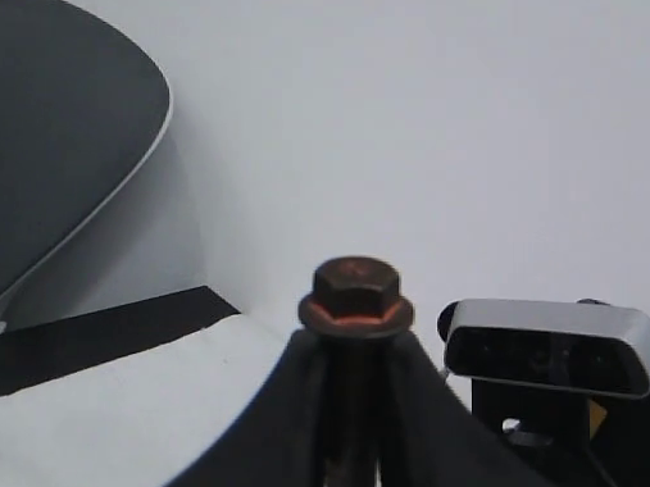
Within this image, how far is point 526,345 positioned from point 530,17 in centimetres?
44.9

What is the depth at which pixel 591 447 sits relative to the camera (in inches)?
10.16

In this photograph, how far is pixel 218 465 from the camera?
75 mm

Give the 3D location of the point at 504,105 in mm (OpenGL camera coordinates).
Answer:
(179, 137, -617)

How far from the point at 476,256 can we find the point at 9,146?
1.800ft

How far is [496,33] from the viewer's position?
23.78 inches

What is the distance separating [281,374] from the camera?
0.097 m

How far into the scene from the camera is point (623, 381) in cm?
22.6

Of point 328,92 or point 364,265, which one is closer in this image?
point 364,265

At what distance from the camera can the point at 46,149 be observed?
29.00 inches

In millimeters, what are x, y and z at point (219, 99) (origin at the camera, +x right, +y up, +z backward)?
(-131, 179, -780)

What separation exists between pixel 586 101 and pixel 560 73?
36 millimetres

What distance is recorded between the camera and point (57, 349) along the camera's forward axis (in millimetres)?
634

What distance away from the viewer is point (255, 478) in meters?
0.072

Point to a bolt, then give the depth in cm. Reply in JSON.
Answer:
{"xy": [355, 297], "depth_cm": 10.6}

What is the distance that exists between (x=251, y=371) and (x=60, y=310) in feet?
0.976

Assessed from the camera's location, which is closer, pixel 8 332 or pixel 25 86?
pixel 8 332

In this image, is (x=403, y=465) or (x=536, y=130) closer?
(x=403, y=465)
